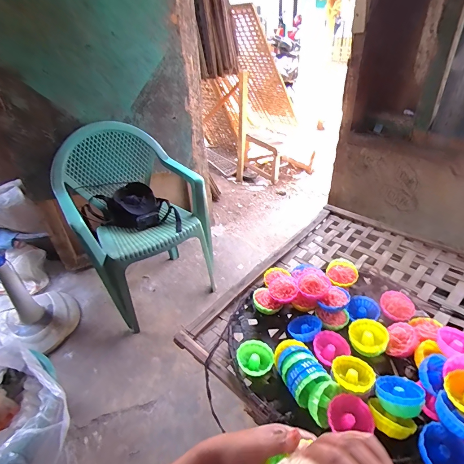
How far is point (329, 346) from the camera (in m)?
0.533
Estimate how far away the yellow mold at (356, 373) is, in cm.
47.8
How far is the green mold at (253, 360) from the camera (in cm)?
52.2
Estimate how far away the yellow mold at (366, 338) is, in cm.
53.2
